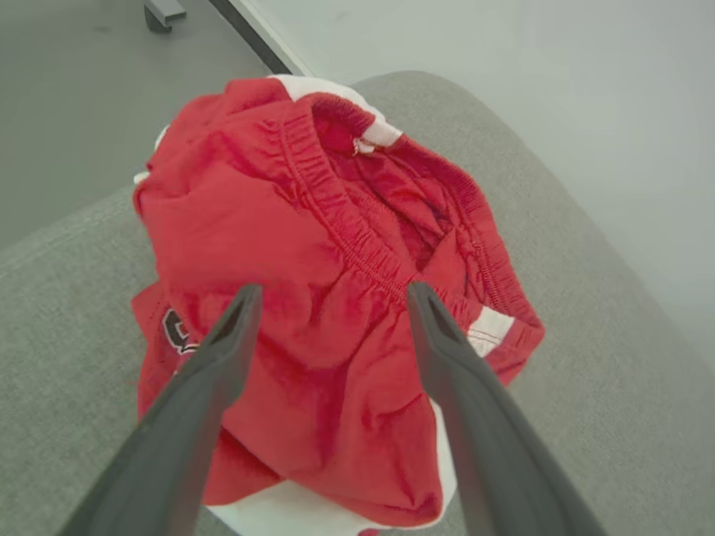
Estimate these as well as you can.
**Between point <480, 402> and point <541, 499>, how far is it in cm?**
1.9 centimeters

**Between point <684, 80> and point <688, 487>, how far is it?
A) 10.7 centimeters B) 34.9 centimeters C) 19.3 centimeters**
B)

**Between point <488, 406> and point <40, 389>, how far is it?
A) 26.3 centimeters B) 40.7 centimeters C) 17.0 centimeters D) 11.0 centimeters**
C)

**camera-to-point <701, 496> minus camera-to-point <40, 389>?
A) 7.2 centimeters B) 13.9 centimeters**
B)

